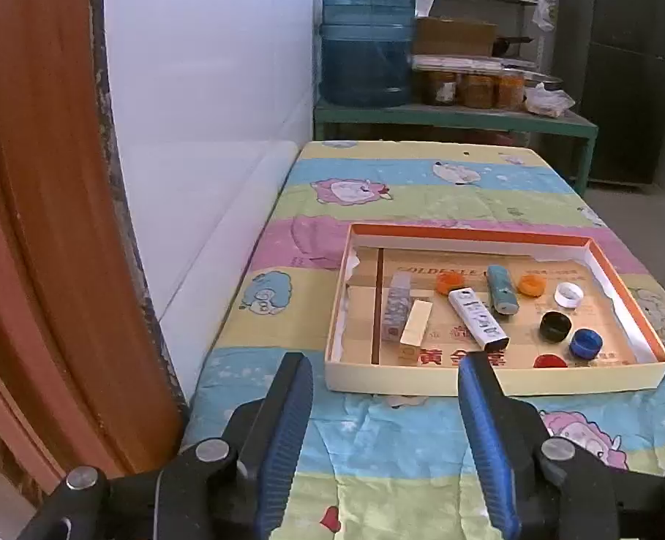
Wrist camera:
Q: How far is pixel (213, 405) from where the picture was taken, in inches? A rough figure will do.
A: 13 inches
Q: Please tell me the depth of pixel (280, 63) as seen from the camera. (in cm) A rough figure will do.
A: 68 centimetres
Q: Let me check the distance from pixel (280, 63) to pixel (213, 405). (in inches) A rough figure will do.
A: 22 inches
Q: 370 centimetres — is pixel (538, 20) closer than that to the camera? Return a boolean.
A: true
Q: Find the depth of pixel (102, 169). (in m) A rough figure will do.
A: 0.22 metres
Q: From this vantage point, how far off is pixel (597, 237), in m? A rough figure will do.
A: 0.56 metres
